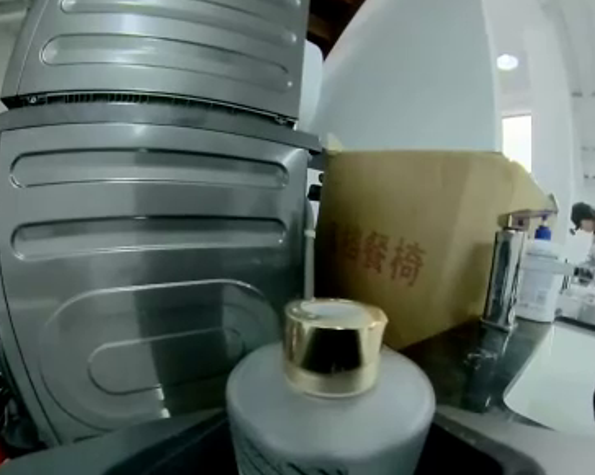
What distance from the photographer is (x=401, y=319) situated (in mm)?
466

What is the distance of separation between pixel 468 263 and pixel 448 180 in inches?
6.11

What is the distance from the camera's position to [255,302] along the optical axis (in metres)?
0.406

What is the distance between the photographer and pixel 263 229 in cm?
41.0

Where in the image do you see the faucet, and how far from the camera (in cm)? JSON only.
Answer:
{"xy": [505, 273], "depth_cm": 28.5}

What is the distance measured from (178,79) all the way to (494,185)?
509mm

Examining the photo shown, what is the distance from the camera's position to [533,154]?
354.8 centimetres

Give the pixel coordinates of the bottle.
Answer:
(331, 448)

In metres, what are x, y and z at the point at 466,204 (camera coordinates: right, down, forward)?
(0.291, -0.069, 0.382)

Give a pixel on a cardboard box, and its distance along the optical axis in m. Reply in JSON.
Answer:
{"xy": [424, 257], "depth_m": 0.438}

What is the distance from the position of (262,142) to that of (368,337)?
394 mm

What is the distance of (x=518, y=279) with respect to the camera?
0.277 m

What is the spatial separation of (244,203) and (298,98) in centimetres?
20.9

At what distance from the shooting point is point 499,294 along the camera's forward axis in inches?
11.40

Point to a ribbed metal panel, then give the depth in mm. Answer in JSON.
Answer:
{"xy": [152, 204], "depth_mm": 323}

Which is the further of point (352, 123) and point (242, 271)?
point (352, 123)

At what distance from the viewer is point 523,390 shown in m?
0.143

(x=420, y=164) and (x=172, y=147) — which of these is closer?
(x=172, y=147)

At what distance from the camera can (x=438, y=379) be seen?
6.65 inches

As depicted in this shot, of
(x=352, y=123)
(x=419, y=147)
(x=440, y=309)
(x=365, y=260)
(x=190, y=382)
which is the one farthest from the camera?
(x=352, y=123)

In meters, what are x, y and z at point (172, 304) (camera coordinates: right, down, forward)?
(-0.186, 0.092, 0.337)
